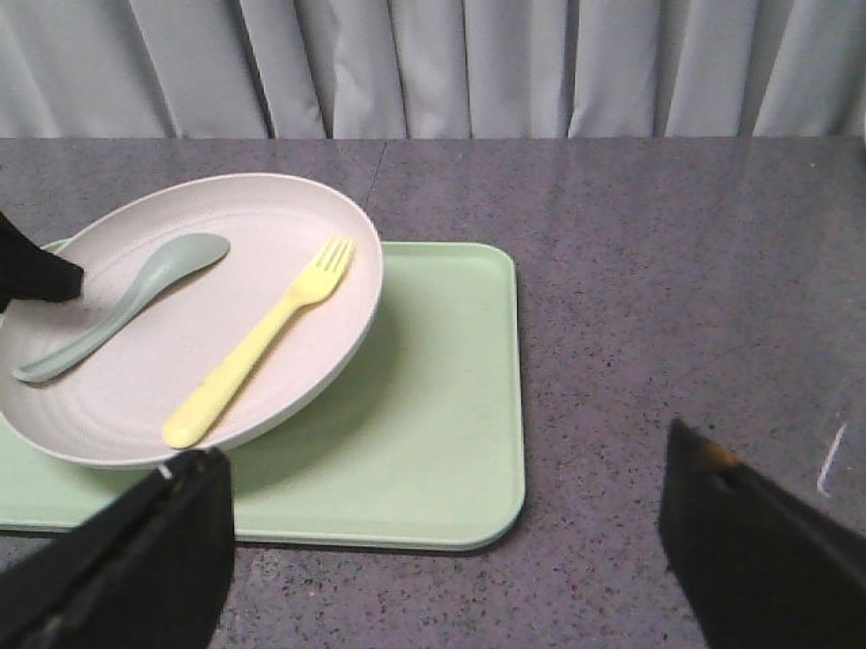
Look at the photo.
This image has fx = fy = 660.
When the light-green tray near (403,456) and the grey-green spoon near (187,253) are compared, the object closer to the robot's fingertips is the light-green tray.
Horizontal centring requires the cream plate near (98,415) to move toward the right.
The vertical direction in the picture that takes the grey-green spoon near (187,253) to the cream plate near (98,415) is down.
